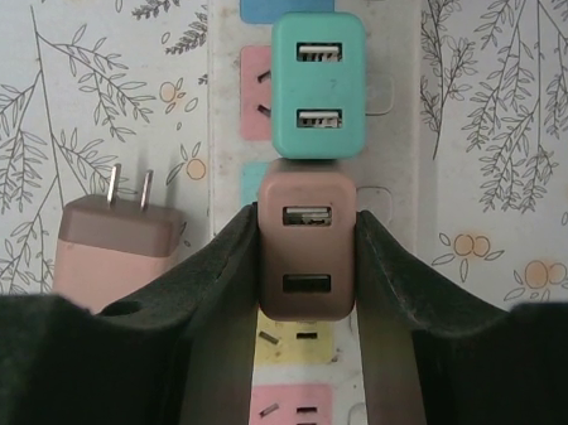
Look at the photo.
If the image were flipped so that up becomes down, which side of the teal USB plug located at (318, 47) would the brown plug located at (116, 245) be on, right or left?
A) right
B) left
B
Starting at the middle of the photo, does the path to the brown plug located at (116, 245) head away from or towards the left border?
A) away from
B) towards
B
